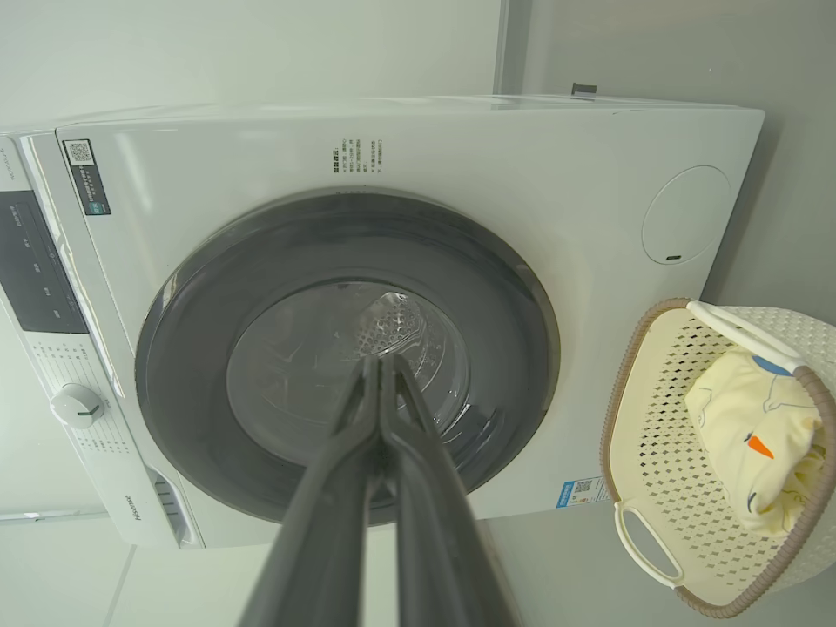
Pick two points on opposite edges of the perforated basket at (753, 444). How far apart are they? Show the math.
True span ≈ 29.5 cm
Endpoints: (678, 595), (816, 319)
Span in pixels = √((816 − 678)² + (595 − 319)²) = 309 px
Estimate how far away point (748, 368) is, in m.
0.414
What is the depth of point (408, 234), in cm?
38.6
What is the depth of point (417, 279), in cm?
43.3
